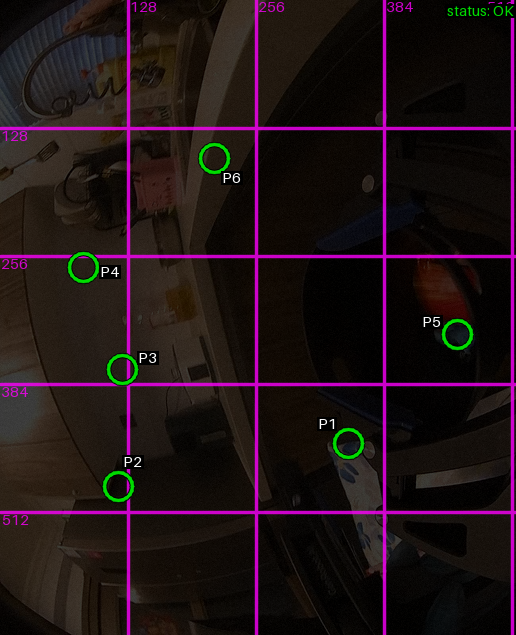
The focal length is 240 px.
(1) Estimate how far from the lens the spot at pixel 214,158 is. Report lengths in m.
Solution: 0.220 m
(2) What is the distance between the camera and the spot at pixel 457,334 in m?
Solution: 0.273 m
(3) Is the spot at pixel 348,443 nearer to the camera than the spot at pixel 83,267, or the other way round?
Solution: the spot at pixel 348,443
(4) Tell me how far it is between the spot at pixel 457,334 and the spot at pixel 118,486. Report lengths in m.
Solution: 1.467 m
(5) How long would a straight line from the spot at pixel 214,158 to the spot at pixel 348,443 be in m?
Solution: 0.487 m
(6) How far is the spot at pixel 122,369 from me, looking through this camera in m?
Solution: 1.123 m
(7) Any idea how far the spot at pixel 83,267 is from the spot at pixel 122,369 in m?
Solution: 0.578 m
